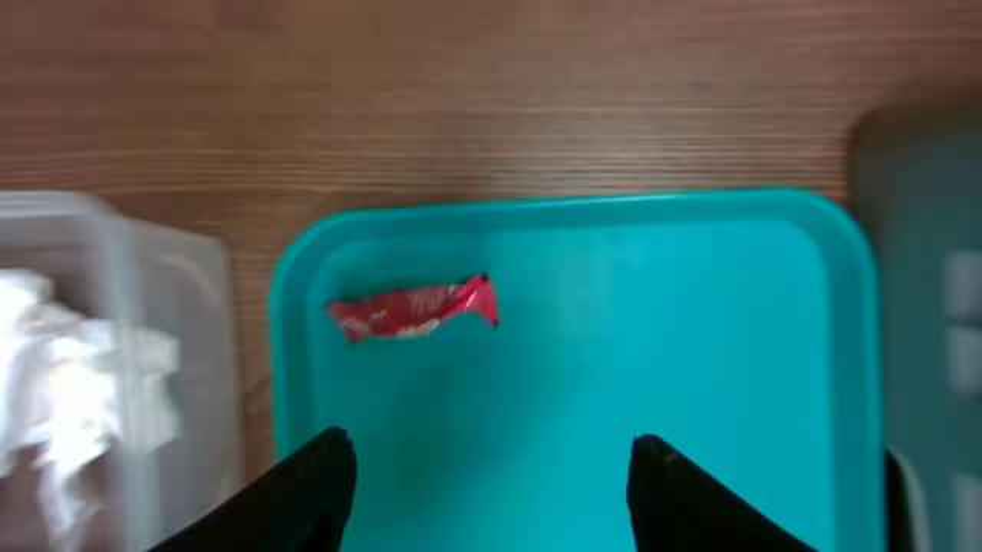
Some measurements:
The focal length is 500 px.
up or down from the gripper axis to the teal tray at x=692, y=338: down
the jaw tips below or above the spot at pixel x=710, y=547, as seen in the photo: above
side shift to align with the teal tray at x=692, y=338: right by 104 mm
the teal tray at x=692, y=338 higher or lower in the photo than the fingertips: higher
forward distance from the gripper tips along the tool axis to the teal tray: 147 mm
